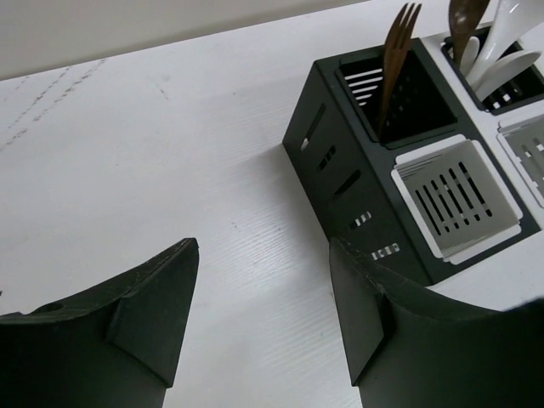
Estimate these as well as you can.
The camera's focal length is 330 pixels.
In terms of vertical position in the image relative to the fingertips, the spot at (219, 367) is further down.
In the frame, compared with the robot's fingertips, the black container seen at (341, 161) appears higher.
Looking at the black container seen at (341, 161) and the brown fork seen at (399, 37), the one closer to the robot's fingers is the black container.
